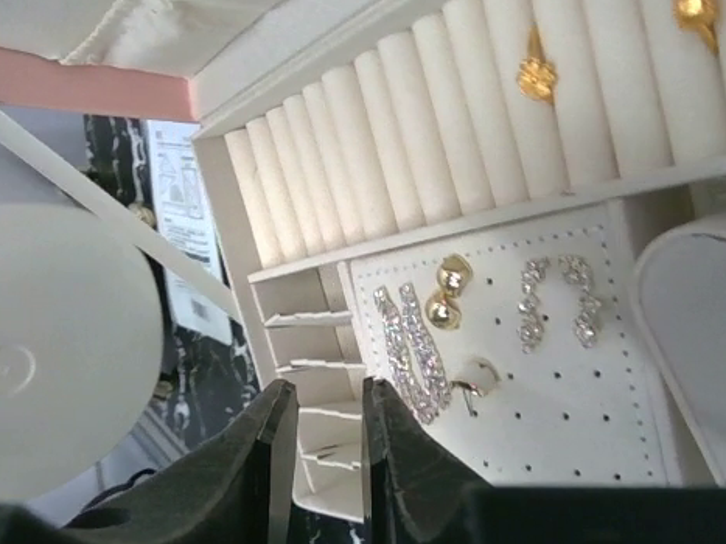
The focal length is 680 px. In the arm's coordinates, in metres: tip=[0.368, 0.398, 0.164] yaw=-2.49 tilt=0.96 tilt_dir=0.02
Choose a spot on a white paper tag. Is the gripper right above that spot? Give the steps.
White paper tag: pixel (182, 210)
Going straight down, the gripper lands at: (511, 320)
Gap right in the picture ≈ -0.318 m
Gap up in the picture ≈ -0.030 m (measured parallel to the ground, though from here the point appears above the landing spot)
Picture right, in the arm's axes = (cos(yaw), sin(yaw)) = (cos(-2.49), sin(-2.49)) = (-0.795, -0.606)
Picture up, in the arm's axes = (-sin(yaw), cos(yaw)) = (0.606, -0.795)
Move = gap right × picture right + gap up × picture up = -0.318 × (-0.795, -0.606) + (-0.030) × (0.606, -0.795) = (0.235, 0.217) m
New position = tip + move = (0.368, 0.398) + (0.235, 0.217) = (0.603, 0.615) m
Distance to move = √(0.235² + 0.217²) = 0.320 m
Lined up (within 0.02 m)? 0.320 ≥ 0.02, so no
